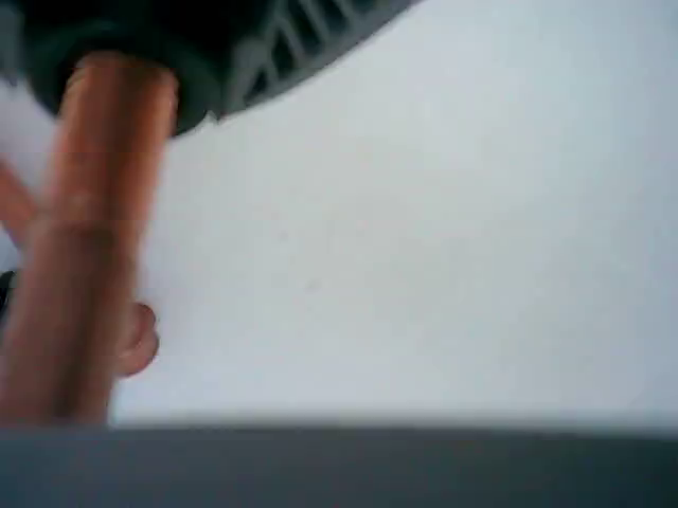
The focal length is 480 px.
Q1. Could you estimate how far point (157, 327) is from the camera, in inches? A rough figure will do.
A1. About 11 in.

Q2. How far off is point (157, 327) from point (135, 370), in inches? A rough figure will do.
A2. About 1 in.

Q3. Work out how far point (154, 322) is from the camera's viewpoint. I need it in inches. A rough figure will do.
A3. About 11 in.

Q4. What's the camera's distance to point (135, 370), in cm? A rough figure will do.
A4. About 26 cm.

